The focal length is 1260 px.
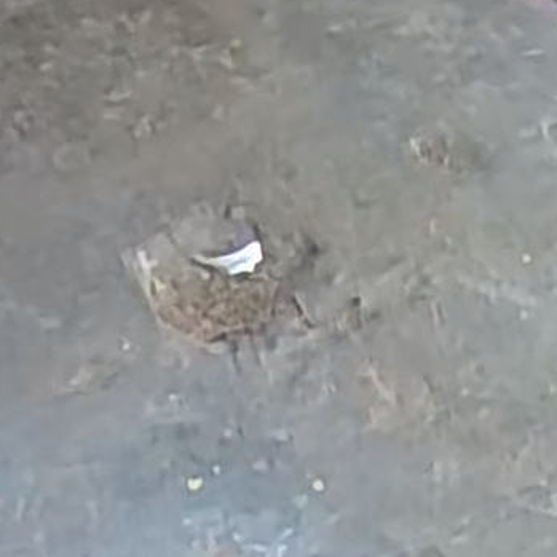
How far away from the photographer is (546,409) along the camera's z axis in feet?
3.065

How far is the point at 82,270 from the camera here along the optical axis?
3.401 ft

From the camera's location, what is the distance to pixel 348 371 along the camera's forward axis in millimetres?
965

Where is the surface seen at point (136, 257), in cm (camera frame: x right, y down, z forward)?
(-11.6, -1.7, 104.8)

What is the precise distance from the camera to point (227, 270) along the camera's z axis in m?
1.056

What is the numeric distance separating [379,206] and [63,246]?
269 mm

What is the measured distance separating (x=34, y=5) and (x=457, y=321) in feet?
1.927

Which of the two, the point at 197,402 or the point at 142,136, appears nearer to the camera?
the point at 197,402

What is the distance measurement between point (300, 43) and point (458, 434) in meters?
0.509

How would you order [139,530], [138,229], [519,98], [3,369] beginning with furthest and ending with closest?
[519,98] > [138,229] > [3,369] > [139,530]

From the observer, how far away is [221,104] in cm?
119.1

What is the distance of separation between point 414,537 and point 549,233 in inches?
13.21

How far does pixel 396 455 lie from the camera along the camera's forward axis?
2.950 feet

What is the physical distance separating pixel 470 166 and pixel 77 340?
0.390 m

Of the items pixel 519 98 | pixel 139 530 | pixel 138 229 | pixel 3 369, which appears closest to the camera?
pixel 139 530

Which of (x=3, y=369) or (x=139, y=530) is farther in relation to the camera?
(x=3, y=369)

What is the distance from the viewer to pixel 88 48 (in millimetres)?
1257

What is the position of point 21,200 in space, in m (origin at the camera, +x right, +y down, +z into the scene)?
(-0.219, -0.067, 1.105)

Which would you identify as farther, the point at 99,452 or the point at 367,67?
the point at 367,67

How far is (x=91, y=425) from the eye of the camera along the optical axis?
3.025 feet

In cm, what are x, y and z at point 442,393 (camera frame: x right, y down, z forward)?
(12.4, 8.7, 94.5)

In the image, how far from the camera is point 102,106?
1189 mm

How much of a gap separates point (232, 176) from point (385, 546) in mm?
394
